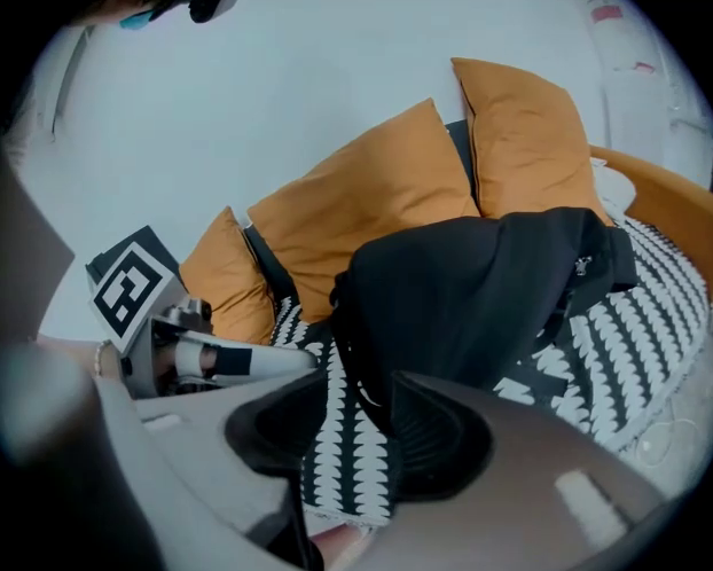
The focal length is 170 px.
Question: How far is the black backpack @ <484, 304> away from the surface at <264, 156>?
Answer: About 64.1 cm.

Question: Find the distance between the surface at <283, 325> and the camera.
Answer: Depth: 49.2 cm.

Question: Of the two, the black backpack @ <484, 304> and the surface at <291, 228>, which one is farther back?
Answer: The surface at <291, 228> is further.

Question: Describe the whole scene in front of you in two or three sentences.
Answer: Several orange cushions lean against a pale wall, with a large black fabric item that looks like a backpack in front of them. It rests on a black and white patterned cover. On the left, another gripper-like device with a black and white square marker reaches into view, and dark gripper fingers show at the bottom.

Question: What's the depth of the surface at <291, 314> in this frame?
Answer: I'd estimate 51.6 cm.

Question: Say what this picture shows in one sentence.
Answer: It shows a wide-angle gripper view of a black bag-like item on a black and white patterned cover, with orange cushions behind it.

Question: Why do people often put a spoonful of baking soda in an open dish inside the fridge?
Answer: It helps absorb unpleasant smells.

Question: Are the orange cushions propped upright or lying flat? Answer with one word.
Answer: Upright

